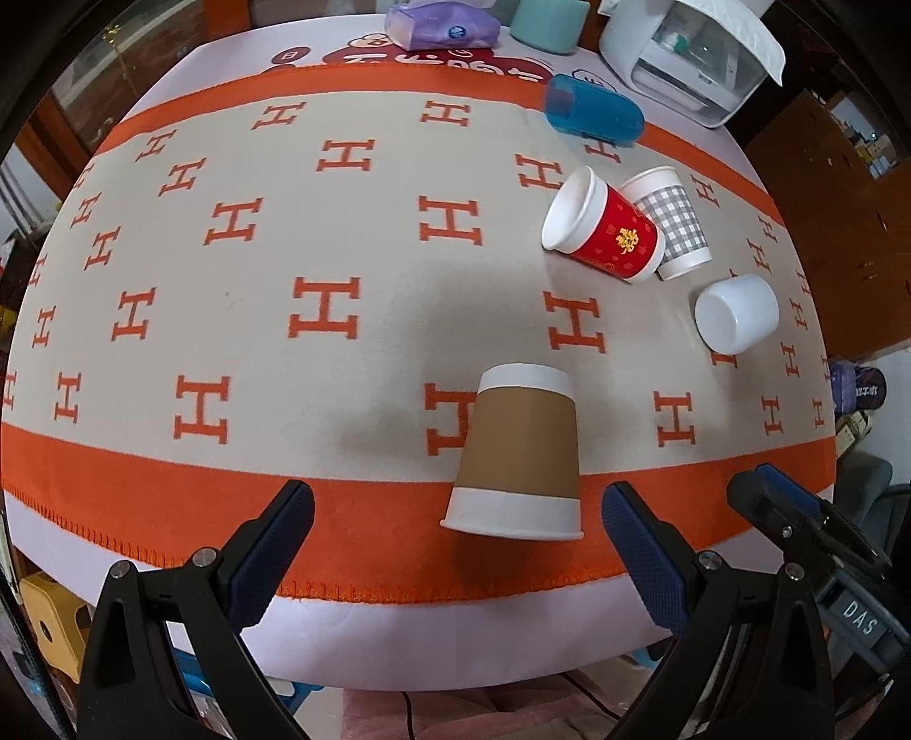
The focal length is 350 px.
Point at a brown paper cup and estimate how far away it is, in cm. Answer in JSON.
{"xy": [517, 481], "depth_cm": 14.6}
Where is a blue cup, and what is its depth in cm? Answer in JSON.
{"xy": [577, 106], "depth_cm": 24.8}
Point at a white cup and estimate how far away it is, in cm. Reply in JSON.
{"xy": [738, 309], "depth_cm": 21.3}
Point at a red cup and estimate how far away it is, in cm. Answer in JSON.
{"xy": [593, 224], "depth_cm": 19.5}
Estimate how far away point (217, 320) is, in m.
0.197
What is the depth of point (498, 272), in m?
0.236
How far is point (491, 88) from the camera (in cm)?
29.3
